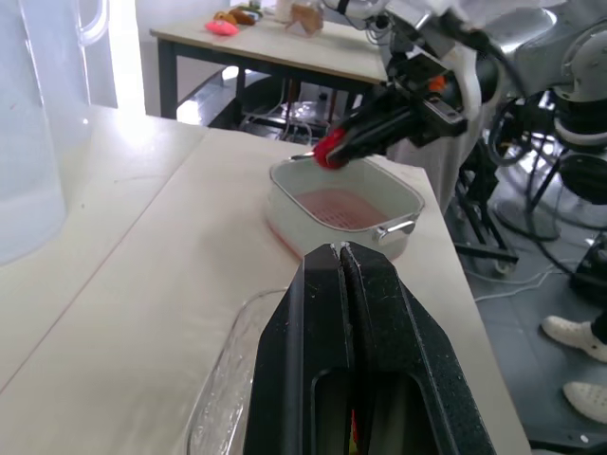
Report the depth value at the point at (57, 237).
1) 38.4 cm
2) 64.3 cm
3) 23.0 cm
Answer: 1)
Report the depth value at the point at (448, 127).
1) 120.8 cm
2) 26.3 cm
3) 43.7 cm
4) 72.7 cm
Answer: 2)
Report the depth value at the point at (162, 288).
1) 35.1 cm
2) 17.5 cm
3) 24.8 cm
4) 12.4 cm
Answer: 1)
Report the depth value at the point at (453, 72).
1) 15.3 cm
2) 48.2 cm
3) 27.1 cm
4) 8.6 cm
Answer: 3)
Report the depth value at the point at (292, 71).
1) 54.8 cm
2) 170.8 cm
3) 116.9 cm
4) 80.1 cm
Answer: 3)
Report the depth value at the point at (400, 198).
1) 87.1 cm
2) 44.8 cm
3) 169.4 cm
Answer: 2)
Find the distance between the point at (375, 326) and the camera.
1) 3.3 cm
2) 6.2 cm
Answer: 2)
